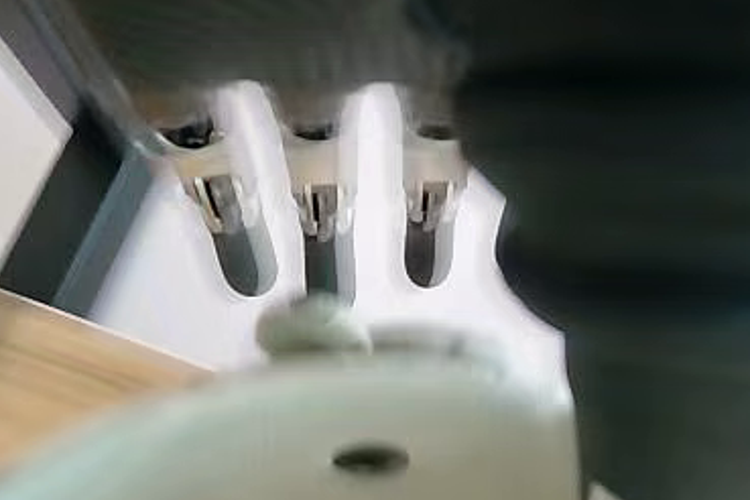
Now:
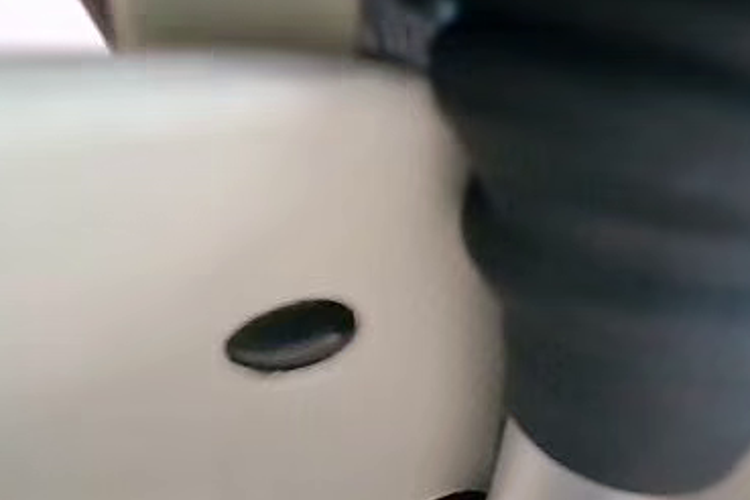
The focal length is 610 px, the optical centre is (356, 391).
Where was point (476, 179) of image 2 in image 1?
on the gripper
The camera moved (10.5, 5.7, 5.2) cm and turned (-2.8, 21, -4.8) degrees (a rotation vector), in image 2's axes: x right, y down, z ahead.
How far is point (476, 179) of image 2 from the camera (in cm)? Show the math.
Match in image 1: it moves with the camera, so can't triangulate
Depth by eye ≈ 5.2 cm
